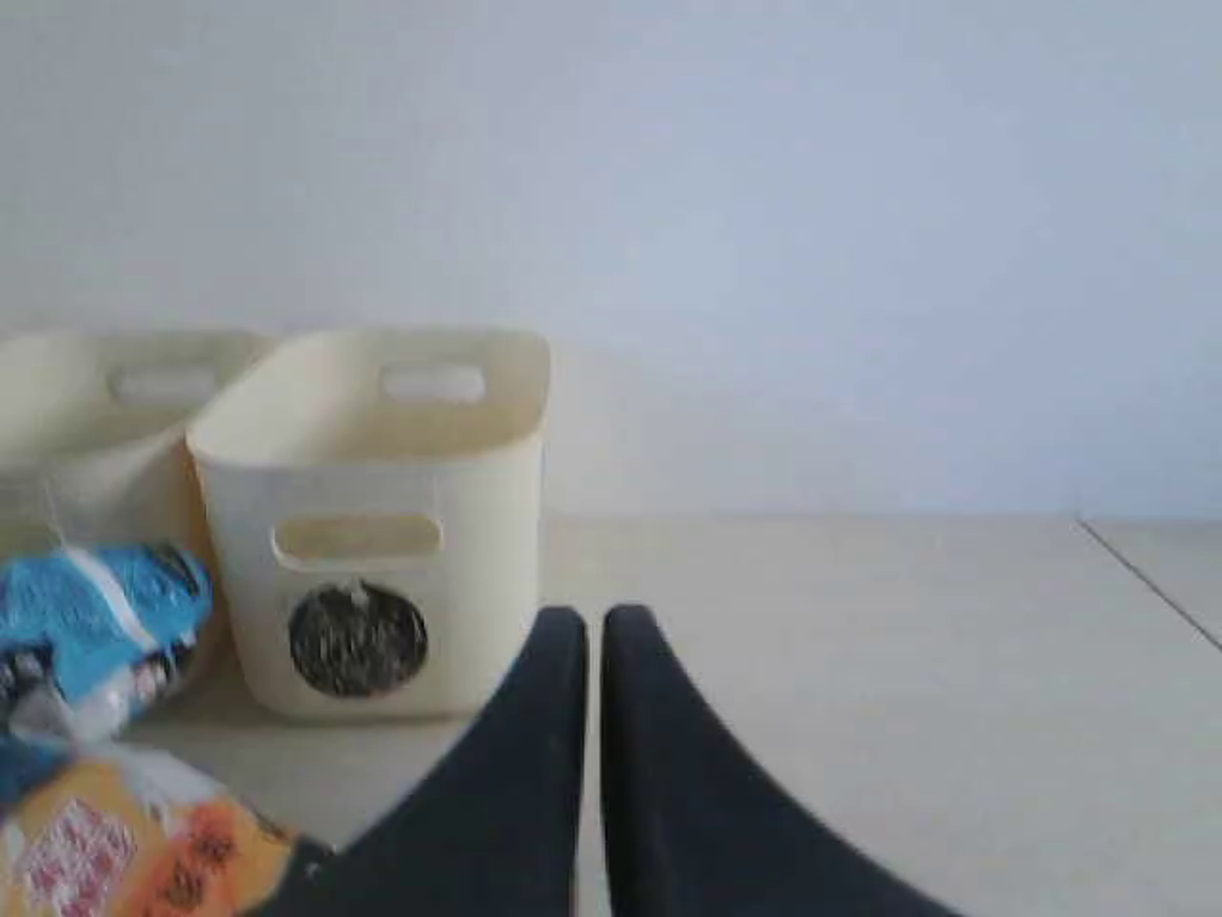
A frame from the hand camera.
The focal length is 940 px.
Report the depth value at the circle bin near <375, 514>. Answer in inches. 17.3 inches
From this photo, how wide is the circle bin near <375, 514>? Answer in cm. 15.9 centimetres
